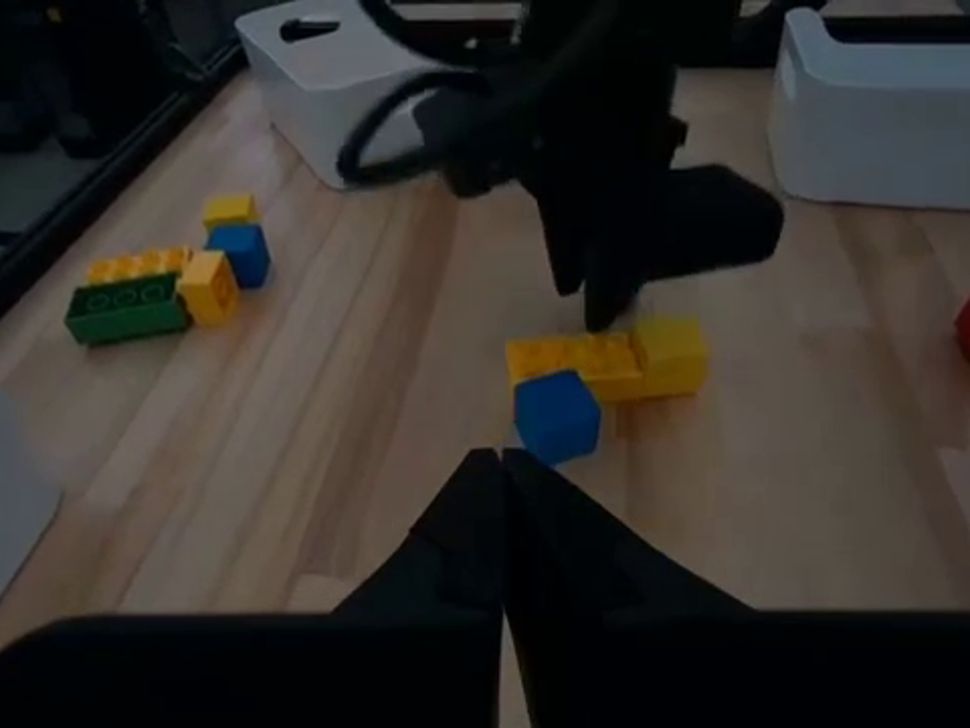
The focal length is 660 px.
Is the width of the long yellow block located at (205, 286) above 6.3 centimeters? No.
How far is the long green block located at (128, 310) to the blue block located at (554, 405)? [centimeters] 25 centimeters.
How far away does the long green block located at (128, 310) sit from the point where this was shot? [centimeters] 37 centimeters.
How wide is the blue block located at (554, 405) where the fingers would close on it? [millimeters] 37 millimeters.
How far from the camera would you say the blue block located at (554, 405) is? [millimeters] 294 millimeters.
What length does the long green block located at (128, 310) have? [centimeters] 7 centimeters.
